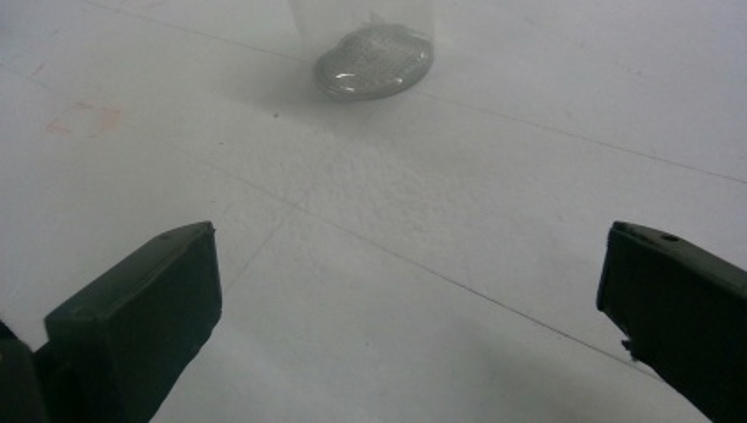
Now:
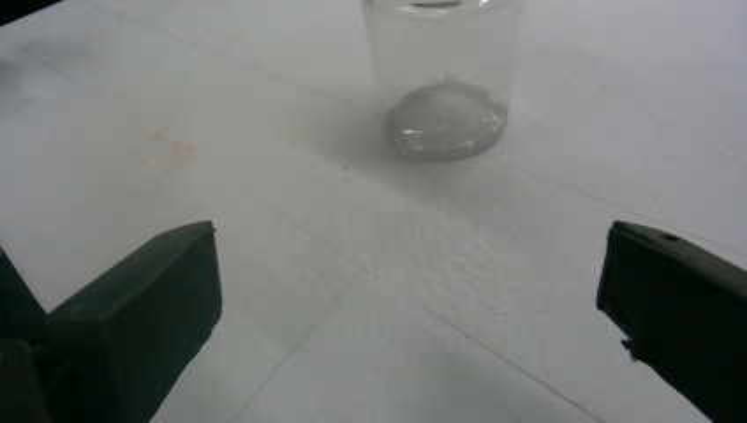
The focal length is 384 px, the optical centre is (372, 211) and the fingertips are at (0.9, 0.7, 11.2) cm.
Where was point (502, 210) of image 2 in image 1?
[428, 138]
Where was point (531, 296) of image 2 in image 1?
[455, 213]
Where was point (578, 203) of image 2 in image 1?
[500, 125]
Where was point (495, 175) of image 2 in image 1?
[422, 107]
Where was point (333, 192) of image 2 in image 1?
[265, 139]
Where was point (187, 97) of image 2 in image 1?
[111, 63]
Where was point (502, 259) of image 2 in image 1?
[428, 183]
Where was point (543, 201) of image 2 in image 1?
[467, 127]
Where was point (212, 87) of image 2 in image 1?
[136, 51]
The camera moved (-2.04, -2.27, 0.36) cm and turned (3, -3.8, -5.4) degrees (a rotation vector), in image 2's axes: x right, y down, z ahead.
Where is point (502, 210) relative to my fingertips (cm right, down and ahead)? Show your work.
Match in image 1: (428, 138)
Lens distortion: small
Corrected for the turn = (428, 138) rotated by (-3, 3.8, 5.4) degrees = (459, 165)
Shift in y = 165 - 210 = -45 px
Pixels from centre = 165 - 211 = -46 px
Depth = (focal length × move down - pixels from centre × move ahead) / shift = (384 × (-2.27) - (-46) × 0.36) / (-45) = (-871.68 - (-16.56)) / (-45) = -855.12 / (-45) = 19.0 cm
Right of the camera = (x - centre x) × depth / focal length = (502 - 372) × 19.0 / 384 = 6.4 cm
Down from the camera = (y - centre y) × depth / focal length = (210 - 211) × 19.0 / 384 = 0.0 cm
From the fingertips = (right, down, depth) - fingertips = (6.4, 0.0, 19.0) - (0.9, 0.7, 11.2) = (5.5, -0.7, 7.8) cm
Would the fingertips close on that exact spot? no
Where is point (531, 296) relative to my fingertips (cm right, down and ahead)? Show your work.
Match in image 1: (455, 213)
Lens distortion: small
Corrected for the turn = (455, 213) rotated by (-3, 3.8, 5.4) degrees = (481, 242)
Shift in y = 242 - 296 = -54 px
Pixels from centre = 242 - 211 = 31 px
Depth = (focal length × move down - pixels from centre × move ahead) / shift = (384 × (-2.27) - 31 × 0.36) / (-54) = (-871.68 - 11.16) / (-54) = -882.84 / (-54) = 16.3 cm
Right of the camera = (x - centre x) × depth / focal length = (531 - 372) × 16.3 / 384 = 6.7 cm
Down from the camera = (y - centre y) × depth / focal length = (296 - 211) × 16.3 / 384 = 3.6 cm
From the fingertips = (right, down, depth) - fingertips = (6.7, 3.6, 16.3) - (0.9, 0.7, 11.2) = (5.8, 2.9, 5.1) cm
Would the fingertips close on that exact spot? no
